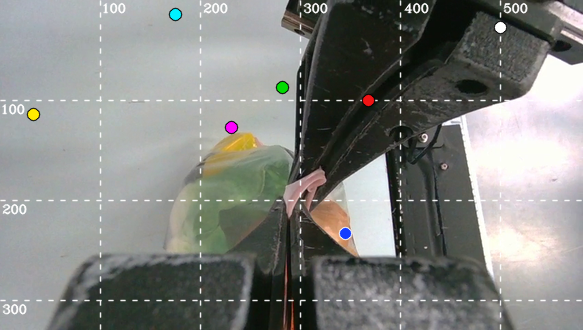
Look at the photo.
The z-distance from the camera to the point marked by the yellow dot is 17.6 inches.
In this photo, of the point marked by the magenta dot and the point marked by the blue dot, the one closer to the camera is the point marked by the blue dot.
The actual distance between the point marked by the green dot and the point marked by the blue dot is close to 13.4 inches.
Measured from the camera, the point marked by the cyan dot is 19.6 inches away.
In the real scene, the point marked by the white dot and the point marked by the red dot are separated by 1.6 inches, point to point.
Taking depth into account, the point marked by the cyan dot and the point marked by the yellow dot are 10.6 inches apart.
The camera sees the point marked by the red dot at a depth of 3.9 inches.
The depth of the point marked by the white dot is 2.6 inches.
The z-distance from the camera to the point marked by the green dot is 18.9 inches.
